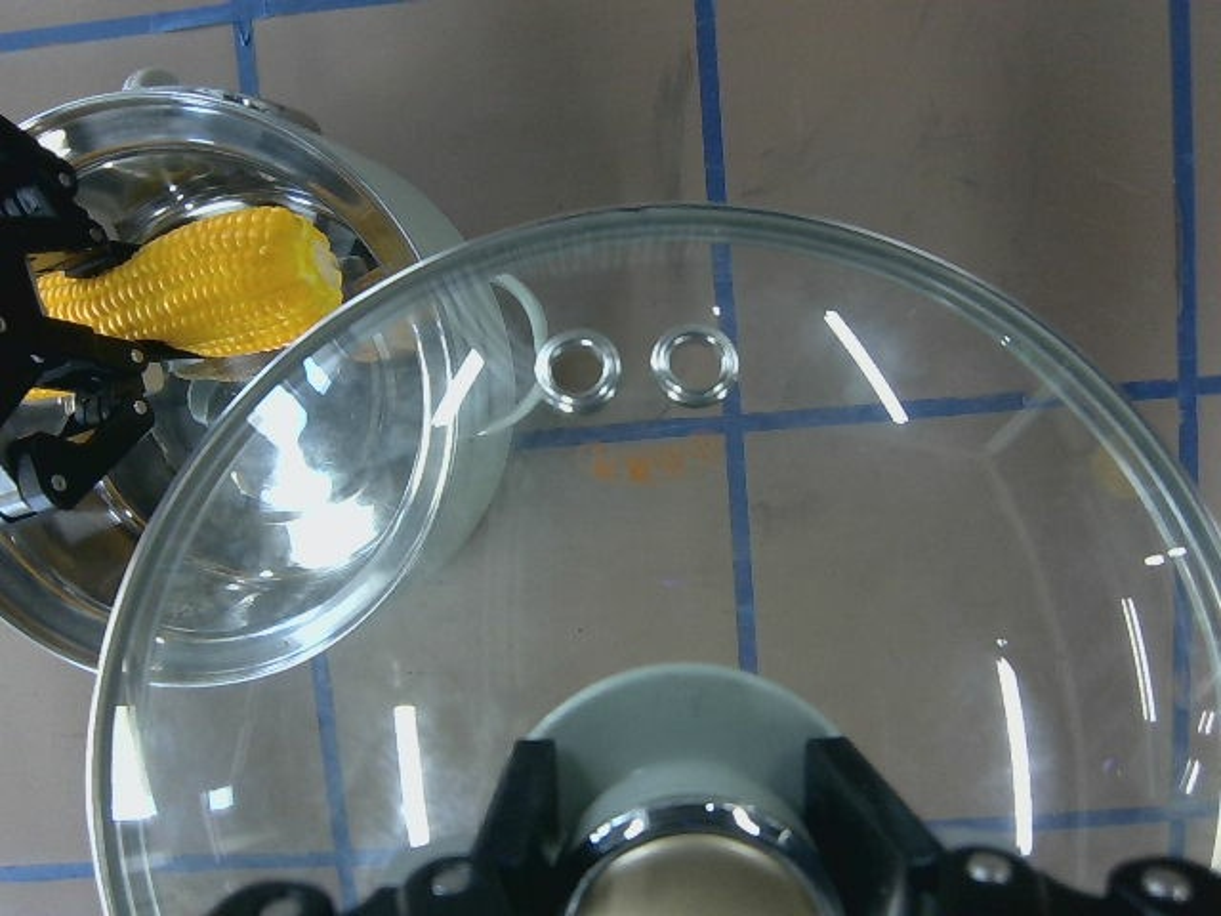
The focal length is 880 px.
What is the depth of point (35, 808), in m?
0.527
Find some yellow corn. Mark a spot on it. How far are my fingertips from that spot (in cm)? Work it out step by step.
Where the fingertips would meet: at (681, 783), depth ~ 16.0 cm
Yellow corn: at (231, 285), depth ~ 34.6 cm
Ahead = object depth - fingertip depth = 34.6 - 16.0 = 18.6 cm
Right of the fingertips ~ -16.4 cm
Down from the fingertips ~ -12.6 cm
Total distance = sqrt(ahead**2 + right**2 + down**2) = sqrt(18.6**2 + (-16.4)**2 + (-12.6)**2) = 27.8 cm
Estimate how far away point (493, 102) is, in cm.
46.0
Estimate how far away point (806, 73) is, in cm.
45.0
